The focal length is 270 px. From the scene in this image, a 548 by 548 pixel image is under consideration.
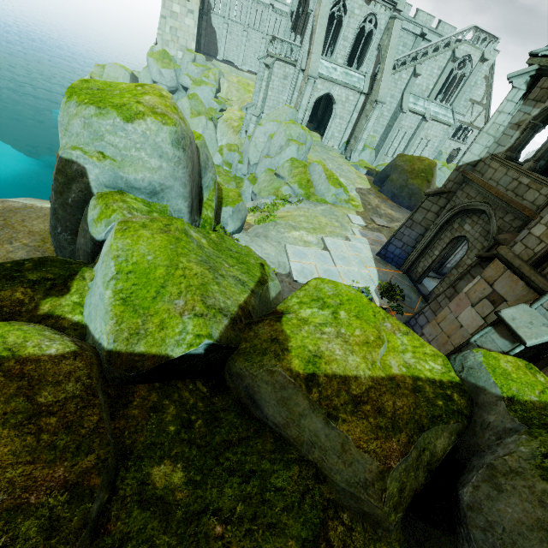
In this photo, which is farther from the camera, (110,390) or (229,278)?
(229,278)

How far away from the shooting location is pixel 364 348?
3.32 meters

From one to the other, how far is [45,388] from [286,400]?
2.14 metres

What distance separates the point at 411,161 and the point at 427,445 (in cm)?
2543

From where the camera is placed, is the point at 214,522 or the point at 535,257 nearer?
the point at 214,522

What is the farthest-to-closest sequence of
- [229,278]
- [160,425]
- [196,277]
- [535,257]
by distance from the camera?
[535,257]
[229,278]
[196,277]
[160,425]

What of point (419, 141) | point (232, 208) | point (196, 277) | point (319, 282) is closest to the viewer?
point (196, 277)

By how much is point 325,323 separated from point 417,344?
1.34 meters

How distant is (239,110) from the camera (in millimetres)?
37688

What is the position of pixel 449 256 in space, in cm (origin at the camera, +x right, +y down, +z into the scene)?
(849, -85, 1329)

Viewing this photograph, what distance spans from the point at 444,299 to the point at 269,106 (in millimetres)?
28101

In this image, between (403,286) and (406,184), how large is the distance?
44.1 ft

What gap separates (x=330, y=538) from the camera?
2.45 meters

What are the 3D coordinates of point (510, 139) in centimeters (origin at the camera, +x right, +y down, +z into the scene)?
(798, -452, 923)

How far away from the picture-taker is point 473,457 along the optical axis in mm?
3025

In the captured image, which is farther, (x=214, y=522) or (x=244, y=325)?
(x=244, y=325)

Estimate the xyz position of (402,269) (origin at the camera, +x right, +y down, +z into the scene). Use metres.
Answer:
(6.20, -0.23, 13.28)

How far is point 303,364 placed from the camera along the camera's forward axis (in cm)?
295

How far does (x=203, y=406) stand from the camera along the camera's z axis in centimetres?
291

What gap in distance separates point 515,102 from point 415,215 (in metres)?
4.67

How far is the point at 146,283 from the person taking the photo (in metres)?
3.08

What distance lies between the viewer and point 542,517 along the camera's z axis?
7.66ft

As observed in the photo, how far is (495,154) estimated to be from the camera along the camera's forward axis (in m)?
9.62
